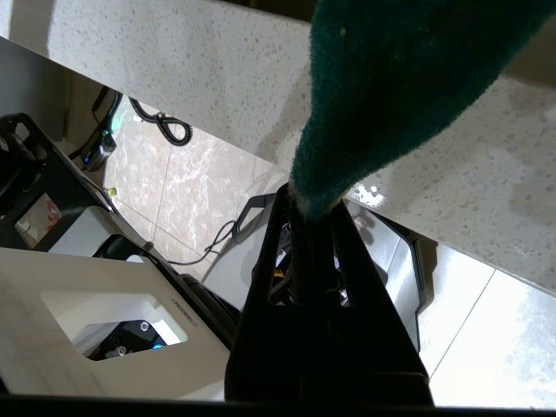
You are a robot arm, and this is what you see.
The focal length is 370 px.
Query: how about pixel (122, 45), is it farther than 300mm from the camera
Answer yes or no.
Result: Yes
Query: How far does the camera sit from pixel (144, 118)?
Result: 1521mm
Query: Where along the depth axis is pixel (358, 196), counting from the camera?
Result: 263mm
